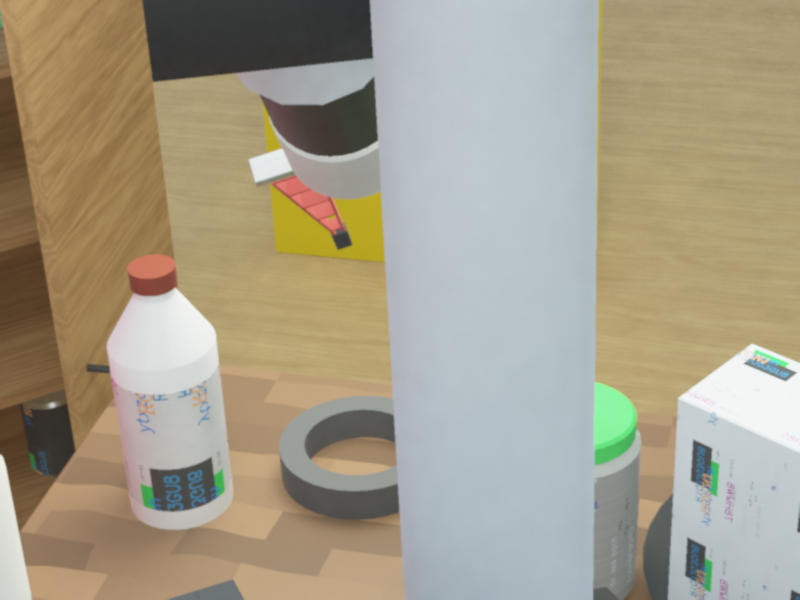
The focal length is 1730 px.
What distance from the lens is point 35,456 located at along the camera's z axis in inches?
84.02

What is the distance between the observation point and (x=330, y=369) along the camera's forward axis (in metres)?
2.710

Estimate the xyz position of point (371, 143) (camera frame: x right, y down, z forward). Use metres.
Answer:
(-0.013, -0.073, 0.810)

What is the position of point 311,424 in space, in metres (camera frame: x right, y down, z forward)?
(-0.061, 0.086, 1.200)

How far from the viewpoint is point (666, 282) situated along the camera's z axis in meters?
2.895

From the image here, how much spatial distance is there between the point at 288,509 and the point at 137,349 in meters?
0.161

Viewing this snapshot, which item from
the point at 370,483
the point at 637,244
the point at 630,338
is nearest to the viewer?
the point at 370,483

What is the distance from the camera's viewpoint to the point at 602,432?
1001 mm

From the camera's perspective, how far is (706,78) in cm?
359.2

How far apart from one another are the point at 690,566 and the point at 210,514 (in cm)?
42.8

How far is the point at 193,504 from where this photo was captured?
3.729ft

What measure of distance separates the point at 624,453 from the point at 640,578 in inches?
4.55

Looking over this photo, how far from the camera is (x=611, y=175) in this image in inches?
127.37

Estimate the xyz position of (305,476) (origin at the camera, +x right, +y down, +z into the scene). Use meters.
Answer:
(-0.063, 0.117, 1.149)

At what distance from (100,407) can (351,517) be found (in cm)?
68.8

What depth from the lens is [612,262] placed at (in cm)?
295.9

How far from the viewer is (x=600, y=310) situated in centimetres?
282.7

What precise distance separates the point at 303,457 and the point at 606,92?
2493 mm

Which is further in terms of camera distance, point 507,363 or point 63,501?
point 63,501

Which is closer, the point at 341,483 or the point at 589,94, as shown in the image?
the point at 589,94

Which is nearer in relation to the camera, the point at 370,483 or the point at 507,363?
the point at 507,363

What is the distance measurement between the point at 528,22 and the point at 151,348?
55.0 cm

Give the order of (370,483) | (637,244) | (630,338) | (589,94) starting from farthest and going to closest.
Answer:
1. (637,244)
2. (630,338)
3. (370,483)
4. (589,94)
